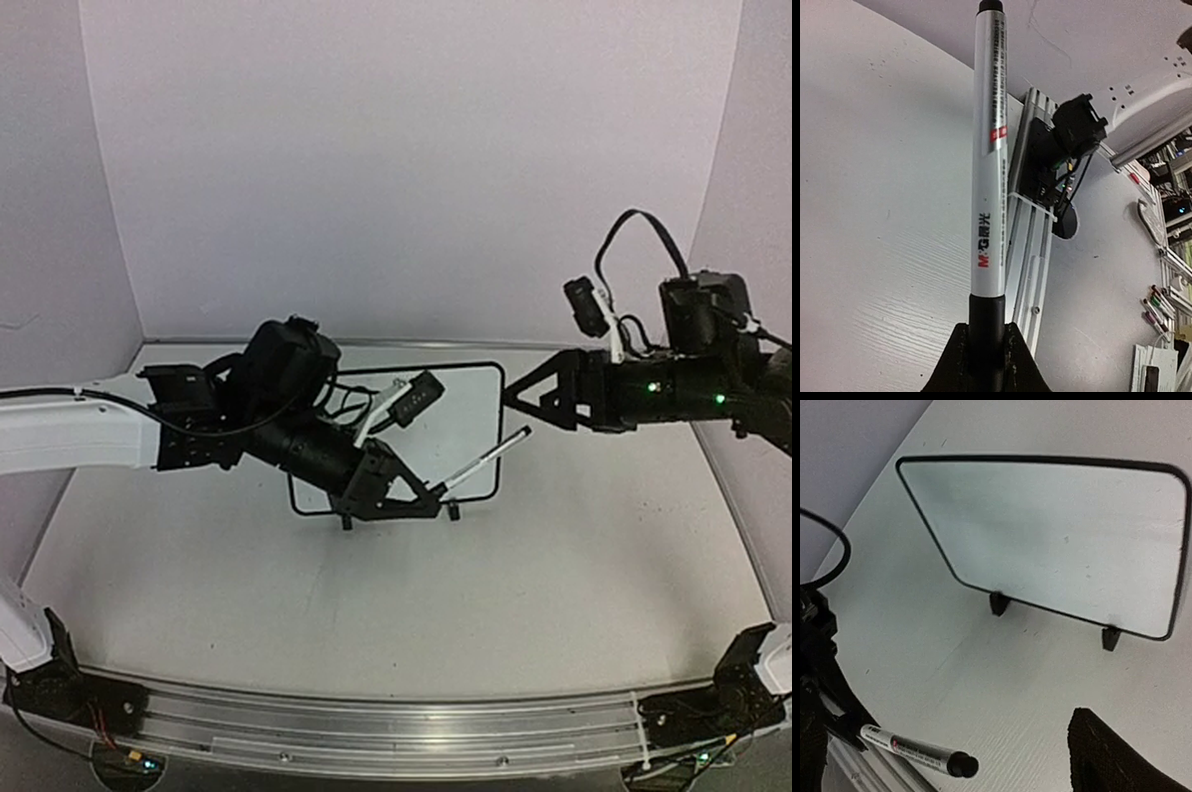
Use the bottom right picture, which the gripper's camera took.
Operator: Moving forward 13 cm along where it's aimed, does the hand stay short of the whiteboard @ (x=1064, y=547)? Return a boolean.
Robot: true
Operator: Does the whiteboard @ (x=1064, y=547) sit on the left-hand side of the gripper in this picture? Return a boolean.
Robot: false
